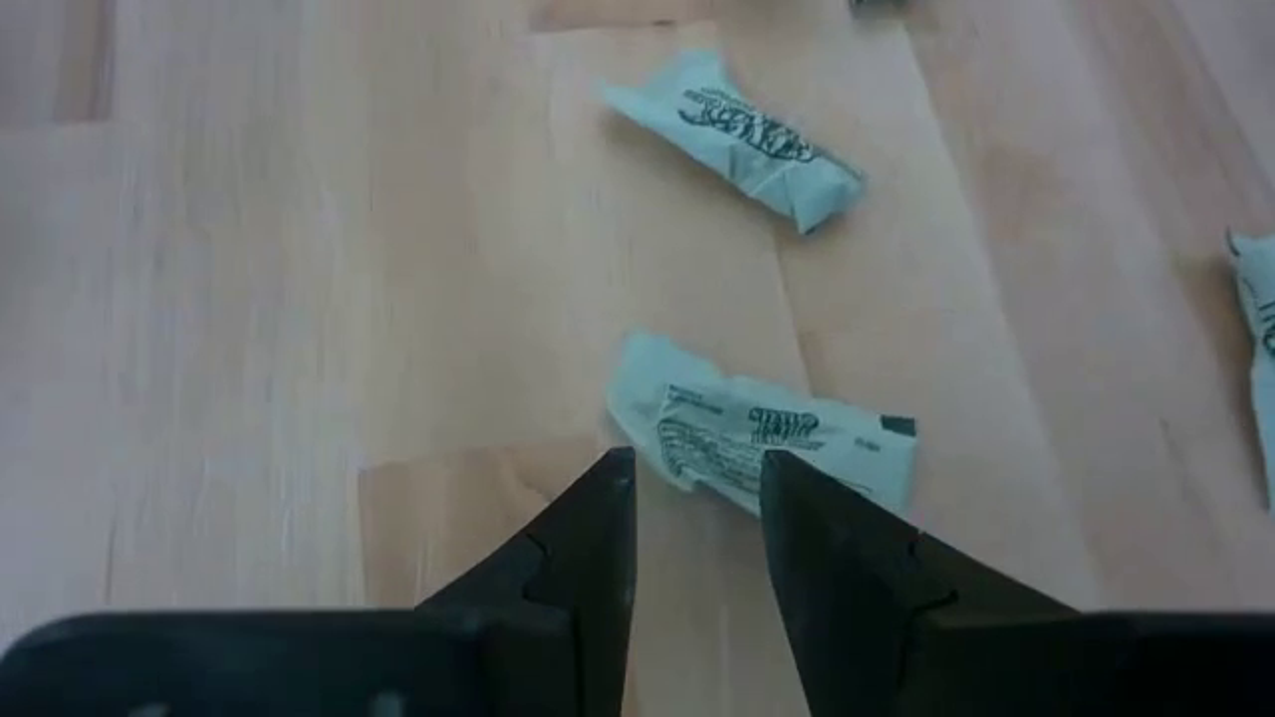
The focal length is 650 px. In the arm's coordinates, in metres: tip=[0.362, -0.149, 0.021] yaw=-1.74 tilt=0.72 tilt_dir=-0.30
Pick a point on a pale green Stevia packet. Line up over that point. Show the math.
Pale green Stevia packet: pixel (688, 106)
Going straight down, the gripper lands at: (694, 485)
Offset right in the image ≈ 0.000 m
Offset up in the image ≈ 0.079 m
Image right, in the arm's axes = (cos(yaw), sin(yaw)) = (cos(-1.74), sin(-1.74)) = (-0.168, -0.986)
Image up, in the arm's axes = (-sin(yaw), cos(yaw)) = (0.986, -0.168)
Move = offset right · image right + offset up · image up = 0.000 · (-0.168, -0.986) + 0.079 · (0.986, -0.168) = (0.078, -0.013) m
New position = tip + move = (0.362, -0.149) + (0.078, -0.013) = (0.440, -0.162) m
Distance to move = √(0.078² + (-0.013)²) = 0.079 m
Lined up already (within 0.02 m)? 0.079 ≥ 0.02, so no
